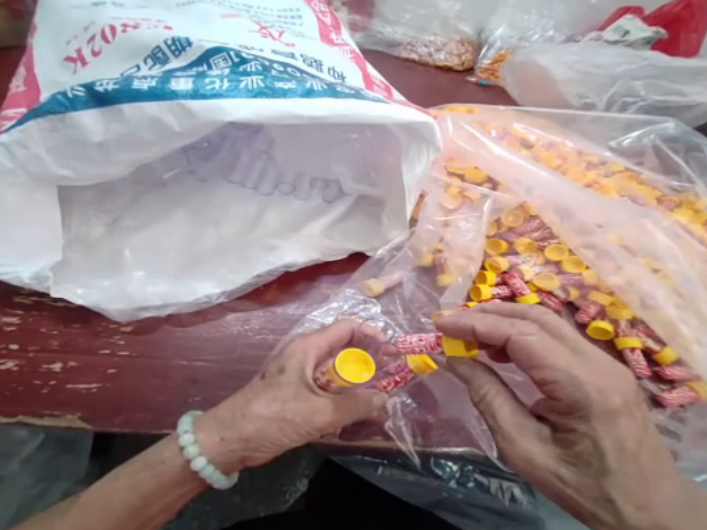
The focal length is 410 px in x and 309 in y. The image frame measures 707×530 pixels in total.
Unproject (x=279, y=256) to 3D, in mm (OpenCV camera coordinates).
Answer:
(-72, -13, 402)

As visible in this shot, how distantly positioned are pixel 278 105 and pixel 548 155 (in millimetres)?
357

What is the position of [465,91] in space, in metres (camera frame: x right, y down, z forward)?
(0.276, -0.567, 0.946)

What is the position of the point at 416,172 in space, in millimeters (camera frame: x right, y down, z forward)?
(69, -135, 435)

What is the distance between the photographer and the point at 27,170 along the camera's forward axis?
358mm

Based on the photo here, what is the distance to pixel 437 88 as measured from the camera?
38.37 inches

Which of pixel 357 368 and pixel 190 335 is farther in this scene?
pixel 190 335

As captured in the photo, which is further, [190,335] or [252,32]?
[252,32]

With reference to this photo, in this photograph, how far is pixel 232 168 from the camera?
1.764 ft

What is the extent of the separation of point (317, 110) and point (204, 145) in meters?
0.274

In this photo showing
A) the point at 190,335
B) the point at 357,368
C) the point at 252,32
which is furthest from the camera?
the point at 252,32

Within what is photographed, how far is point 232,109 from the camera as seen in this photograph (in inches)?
12.97

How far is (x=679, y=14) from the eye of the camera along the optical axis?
729 mm

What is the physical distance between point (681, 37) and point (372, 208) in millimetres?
881

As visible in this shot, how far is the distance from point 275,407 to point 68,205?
368 mm

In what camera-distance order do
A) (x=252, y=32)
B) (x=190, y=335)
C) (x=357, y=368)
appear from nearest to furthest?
(x=357, y=368) < (x=190, y=335) < (x=252, y=32)

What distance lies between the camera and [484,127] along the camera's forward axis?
48.5 cm

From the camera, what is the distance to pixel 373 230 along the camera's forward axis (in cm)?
50.4

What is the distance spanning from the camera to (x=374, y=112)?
0.359 meters

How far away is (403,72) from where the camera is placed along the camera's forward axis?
980mm

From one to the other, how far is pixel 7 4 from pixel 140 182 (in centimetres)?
69.2

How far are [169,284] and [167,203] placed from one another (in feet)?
0.557
